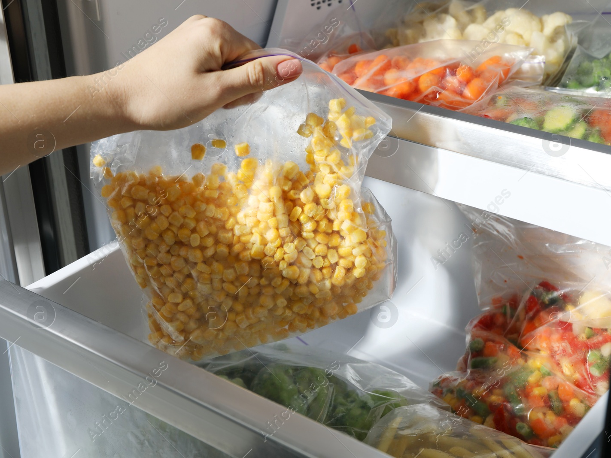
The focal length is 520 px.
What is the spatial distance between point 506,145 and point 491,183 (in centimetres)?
5

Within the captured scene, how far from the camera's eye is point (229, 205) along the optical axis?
62cm

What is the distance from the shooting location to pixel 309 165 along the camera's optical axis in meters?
0.63

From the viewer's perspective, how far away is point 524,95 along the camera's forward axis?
0.76 m

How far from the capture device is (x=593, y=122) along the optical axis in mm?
663

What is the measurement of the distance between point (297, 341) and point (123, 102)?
460mm

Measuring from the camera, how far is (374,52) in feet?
2.94

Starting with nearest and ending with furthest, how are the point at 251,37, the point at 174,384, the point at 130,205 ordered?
1. the point at 174,384
2. the point at 130,205
3. the point at 251,37

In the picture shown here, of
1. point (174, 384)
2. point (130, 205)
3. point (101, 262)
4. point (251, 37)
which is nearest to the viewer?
point (174, 384)

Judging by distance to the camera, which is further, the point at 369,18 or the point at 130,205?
the point at 369,18

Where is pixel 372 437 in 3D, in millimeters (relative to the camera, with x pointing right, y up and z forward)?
(77, -239, 594)

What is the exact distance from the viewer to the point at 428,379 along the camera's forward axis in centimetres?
90

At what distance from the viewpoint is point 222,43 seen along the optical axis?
0.55 m

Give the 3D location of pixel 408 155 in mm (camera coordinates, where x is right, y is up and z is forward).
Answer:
(135, 96, 682)

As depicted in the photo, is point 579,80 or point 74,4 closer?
point 74,4

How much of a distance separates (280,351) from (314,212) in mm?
245

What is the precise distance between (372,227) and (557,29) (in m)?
0.55

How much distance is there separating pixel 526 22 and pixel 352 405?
72 centimetres

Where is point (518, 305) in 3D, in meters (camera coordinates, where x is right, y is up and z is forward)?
(0.34, -0.12, 0.82)

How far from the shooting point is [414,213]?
1035 mm

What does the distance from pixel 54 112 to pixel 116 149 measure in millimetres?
108

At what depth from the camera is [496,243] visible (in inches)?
34.1

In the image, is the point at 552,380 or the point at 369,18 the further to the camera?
the point at 369,18
